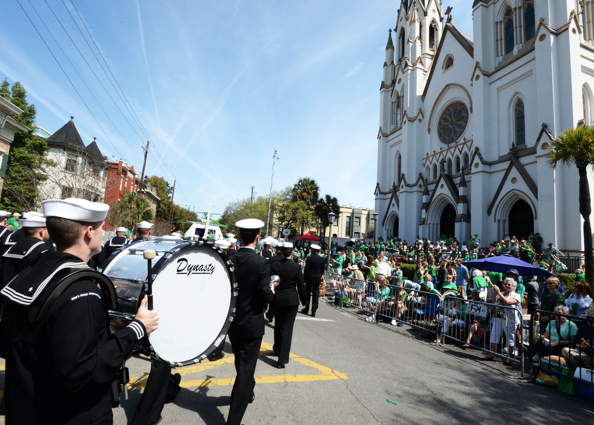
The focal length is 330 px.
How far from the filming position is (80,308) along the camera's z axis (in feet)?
4.99

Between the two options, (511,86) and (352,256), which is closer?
(352,256)

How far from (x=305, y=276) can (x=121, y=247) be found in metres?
6.83

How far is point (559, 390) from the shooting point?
4996 mm

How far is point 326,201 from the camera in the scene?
138 feet

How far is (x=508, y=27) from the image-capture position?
23.5m

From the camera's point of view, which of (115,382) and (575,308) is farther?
(575,308)

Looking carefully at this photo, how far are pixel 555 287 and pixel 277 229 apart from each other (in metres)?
42.9

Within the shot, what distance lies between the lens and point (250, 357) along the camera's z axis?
3.52 m

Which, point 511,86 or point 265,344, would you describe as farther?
point 511,86

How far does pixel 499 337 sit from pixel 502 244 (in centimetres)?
1292

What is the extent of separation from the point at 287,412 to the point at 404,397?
5.36ft

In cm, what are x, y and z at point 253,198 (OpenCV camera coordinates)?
(-814, -259, 6028)

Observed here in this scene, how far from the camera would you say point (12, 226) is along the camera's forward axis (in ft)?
32.5

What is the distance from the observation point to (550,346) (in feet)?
18.3

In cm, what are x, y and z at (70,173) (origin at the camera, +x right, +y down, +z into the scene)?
(-1408, -241, 2020)

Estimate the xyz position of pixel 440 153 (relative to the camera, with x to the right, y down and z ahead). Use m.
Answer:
(12.52, -5.15, 28.45)

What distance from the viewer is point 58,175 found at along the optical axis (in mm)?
22391

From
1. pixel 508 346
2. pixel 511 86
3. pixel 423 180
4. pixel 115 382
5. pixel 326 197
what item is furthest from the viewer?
pixel 326 197

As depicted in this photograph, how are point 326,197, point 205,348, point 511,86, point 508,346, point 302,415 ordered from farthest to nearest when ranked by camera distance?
point 326,197 → point 511,86 → point 508,346 → point 302,415 → point 205,348

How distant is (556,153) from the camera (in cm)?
1276

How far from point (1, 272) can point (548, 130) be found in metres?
23.4

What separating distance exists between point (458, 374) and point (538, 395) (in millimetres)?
1065
